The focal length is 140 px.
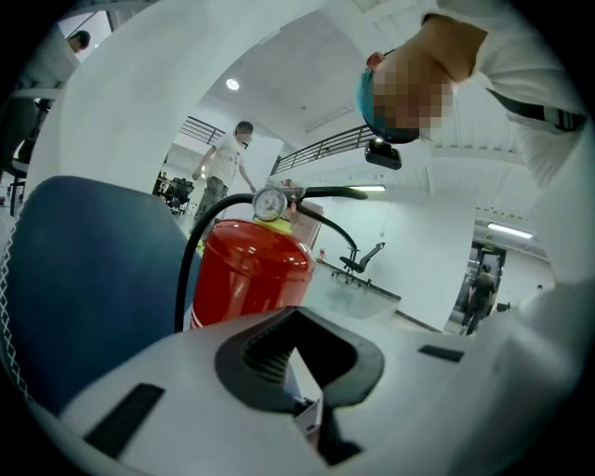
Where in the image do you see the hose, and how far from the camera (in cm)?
(185,271), 15.9 cm

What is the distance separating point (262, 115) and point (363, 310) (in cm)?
679.2

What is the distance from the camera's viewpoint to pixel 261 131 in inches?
198.18

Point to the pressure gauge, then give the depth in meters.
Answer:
[271, 201], 0.136 meters

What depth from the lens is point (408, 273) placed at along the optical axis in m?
2.25

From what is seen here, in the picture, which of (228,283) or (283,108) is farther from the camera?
(283,108)

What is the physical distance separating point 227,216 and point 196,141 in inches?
130.43

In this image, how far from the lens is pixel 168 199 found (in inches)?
114.12

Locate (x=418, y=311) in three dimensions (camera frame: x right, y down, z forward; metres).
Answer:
(2.224, 1.349, 1.904)

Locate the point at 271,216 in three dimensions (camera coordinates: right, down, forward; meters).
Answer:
(-0.025, -0.021, 0.135)

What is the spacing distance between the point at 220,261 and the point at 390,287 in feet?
10.51

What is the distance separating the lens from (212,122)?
382.8 cm

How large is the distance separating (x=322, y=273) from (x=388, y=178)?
2511 mm

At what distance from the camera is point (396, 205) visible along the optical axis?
2.71 metres

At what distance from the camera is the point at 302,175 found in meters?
3.80

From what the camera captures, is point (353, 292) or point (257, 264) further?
point (353, 292)

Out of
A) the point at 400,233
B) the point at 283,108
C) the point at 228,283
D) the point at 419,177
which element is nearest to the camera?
the point at 228,283

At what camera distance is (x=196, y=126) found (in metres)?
3.56

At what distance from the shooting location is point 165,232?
233 mm
